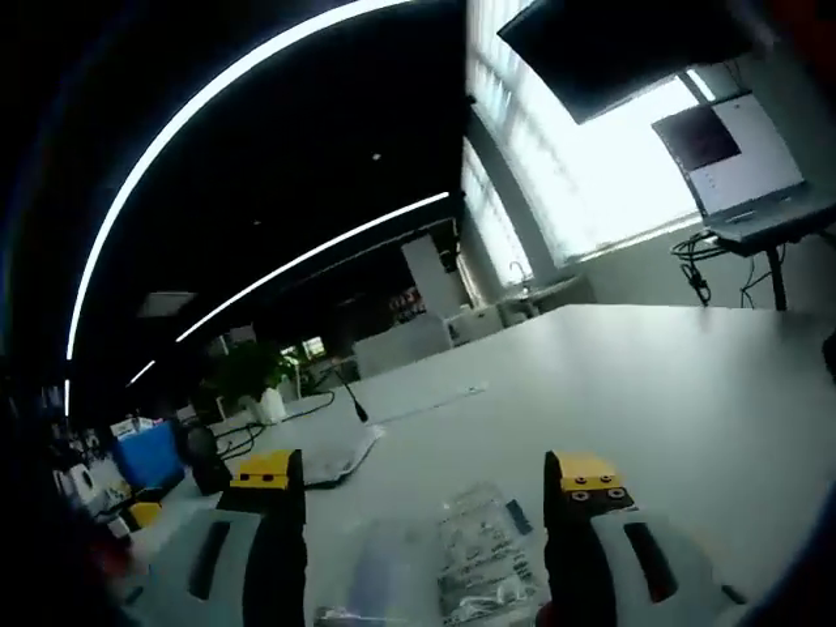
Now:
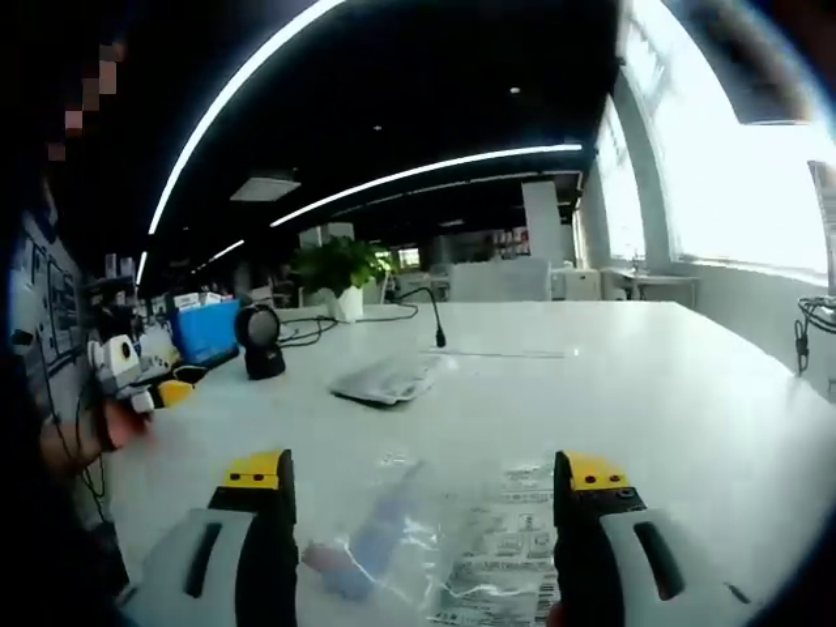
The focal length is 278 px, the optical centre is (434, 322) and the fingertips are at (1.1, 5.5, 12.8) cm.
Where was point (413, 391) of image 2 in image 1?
[351, 463]
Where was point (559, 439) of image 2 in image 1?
[497, 457]
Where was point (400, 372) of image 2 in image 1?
[335, 452]
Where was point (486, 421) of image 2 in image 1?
[424, 466]
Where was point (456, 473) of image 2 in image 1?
[411, 517]
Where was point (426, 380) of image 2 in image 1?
[360, 451]
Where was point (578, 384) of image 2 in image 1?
[500, 407]
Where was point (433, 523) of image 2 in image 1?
[406, 563]
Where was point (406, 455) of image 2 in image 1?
[364, 517]
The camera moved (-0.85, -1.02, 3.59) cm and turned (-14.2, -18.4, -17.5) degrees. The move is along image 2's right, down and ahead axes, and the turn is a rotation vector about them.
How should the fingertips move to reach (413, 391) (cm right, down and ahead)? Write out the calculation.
In image 1: (351, 463)
Lens distortion: too large to triangulate
Depth ≈ 33.9 cm
Right of the camera ≈ -2.7 cm
Down from the camera ≈ 8.6 cm
From the fingertips = (right, down, depth) - fingertips = (-2.7, 8.6, 33.9) - (1.1, 5.5, 12.8) = (-3.8, 3.1, 21.1) cm
Between the fingers? no
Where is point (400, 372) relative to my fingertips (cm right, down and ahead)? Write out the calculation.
In image 1: (335, 452)
Lens distortion: too large to triangulate
Depth ≈ 38.8 cm
Right of the camera ≈ -4.9 cm
Down from the camera ≈ 7.2 cm
From the fingertips = (right, down, depth) - fingertips = (-4.9, 7.2, 38.8) - (1.1, 5.5, 12.8) = (-6.0, 1.7, 26.0) cm
Between the fingers? no
